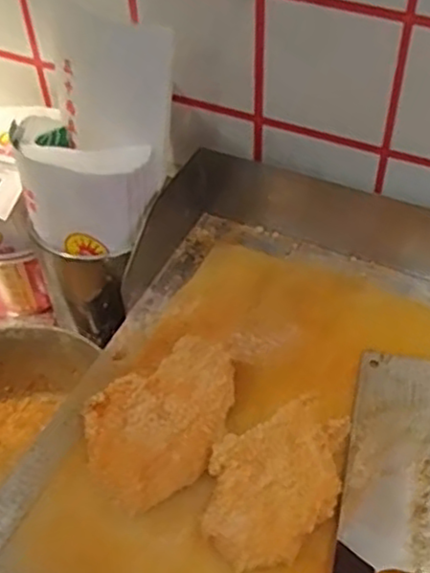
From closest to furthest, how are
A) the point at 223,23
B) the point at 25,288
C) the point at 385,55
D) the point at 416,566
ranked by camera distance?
the point at 416,566
the point at 385,55
the point at 223,23
the point at 25,288

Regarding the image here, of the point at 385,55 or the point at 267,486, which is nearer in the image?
the point at 267,486

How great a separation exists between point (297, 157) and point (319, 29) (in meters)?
0.12

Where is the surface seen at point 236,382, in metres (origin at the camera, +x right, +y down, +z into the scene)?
(0.016, 0.075, 0.571)

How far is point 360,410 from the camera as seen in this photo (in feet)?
1.83

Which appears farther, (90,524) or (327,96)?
(327,96)

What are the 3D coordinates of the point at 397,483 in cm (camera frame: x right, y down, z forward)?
(13.0, 14.0, 51.3)

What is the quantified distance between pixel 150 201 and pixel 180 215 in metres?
0.06

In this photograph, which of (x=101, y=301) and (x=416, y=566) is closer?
(x=416, y=566)

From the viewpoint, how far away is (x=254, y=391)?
0.57 meters

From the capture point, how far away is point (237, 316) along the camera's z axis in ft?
2.08

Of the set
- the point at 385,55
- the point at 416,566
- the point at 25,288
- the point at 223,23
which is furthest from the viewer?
the point at 25,288

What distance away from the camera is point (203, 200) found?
0.72 m

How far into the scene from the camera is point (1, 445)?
2.299ft

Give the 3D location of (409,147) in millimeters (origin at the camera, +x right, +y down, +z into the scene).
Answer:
(163, -116, 626)

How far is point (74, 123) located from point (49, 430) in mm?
261

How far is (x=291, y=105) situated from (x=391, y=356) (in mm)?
230

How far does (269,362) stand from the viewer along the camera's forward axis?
592 millimetres

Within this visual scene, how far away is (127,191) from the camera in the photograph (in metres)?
0.60

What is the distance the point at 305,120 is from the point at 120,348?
0.831ft

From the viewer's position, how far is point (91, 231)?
0.63 metres

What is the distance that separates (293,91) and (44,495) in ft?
1.25

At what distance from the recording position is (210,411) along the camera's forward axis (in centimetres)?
54.7
